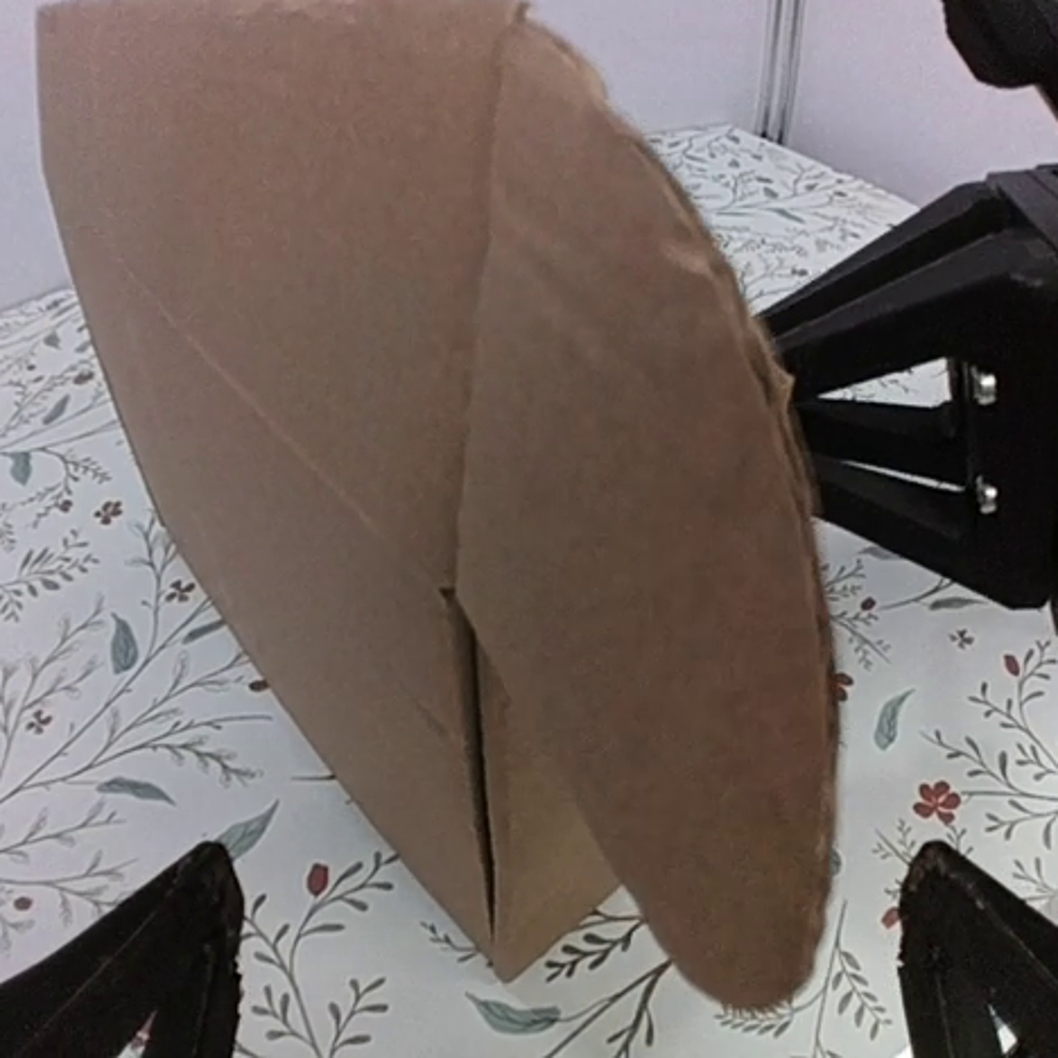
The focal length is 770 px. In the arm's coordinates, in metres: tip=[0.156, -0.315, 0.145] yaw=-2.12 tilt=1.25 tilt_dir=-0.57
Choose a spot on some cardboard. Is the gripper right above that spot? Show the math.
Cardboard: at (448, 385)
Where the gripper would land: (553, 1035)
Gap right in the image ≈ -0.013 m
Gap up in the image ≈ 0.026 m
Image right, in the arm's axes = (cos(yaw), sin(yaw)) = (cos(-2.12), sin(-2.12)) = (-0.522, -0.853)
Image up, in the arm's axes = (-sin(yaw), cos(yaw)) = (0.853, -0.522)
Move = gap right · image right + gap up · image up = -0.013 · (-0.522, -0.853) + 0.026 · (0.853, -0.522) = (0.029, -0.002) m
Target = tip + move = (0.156, -0.315) + (0.029, -0.002) = (0.185, -0.317) m
Distance to move = √(0.029² + (-0.002)²) = 0.029 m
Lined up (within 0.02 m)? 0.029 ≥ 0.02, so no
